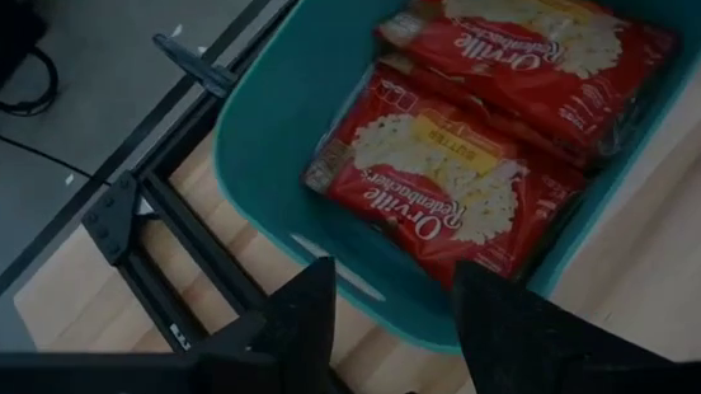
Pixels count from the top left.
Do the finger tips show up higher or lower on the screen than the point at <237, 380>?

higher

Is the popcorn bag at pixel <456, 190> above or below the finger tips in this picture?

above

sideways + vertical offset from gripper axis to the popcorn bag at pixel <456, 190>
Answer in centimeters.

4.7 centimetres to the right, then 2.1 centimetres down

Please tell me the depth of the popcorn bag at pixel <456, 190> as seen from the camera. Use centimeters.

25.5 centimetres

